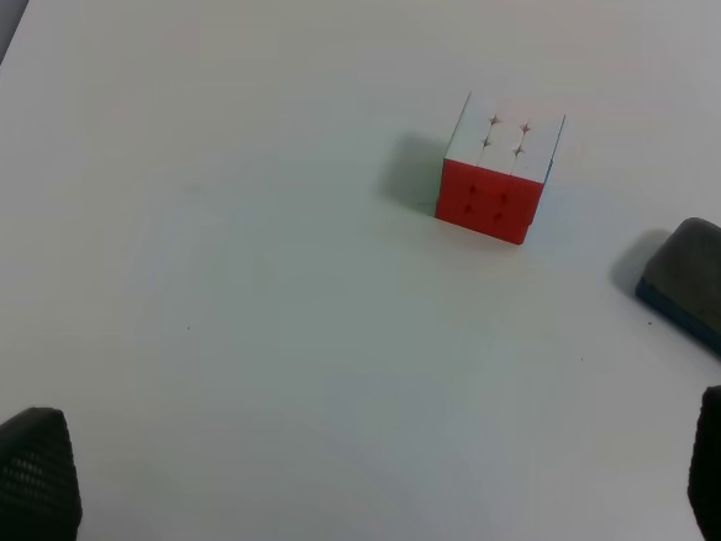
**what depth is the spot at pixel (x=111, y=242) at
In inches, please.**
17.3

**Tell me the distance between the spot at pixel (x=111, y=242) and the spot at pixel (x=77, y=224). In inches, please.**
1.0

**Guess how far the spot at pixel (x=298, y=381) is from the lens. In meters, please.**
0.392

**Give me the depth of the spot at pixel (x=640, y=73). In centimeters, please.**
51.5

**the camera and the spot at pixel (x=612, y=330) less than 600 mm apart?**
Yes.

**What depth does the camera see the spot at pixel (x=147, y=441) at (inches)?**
14.8

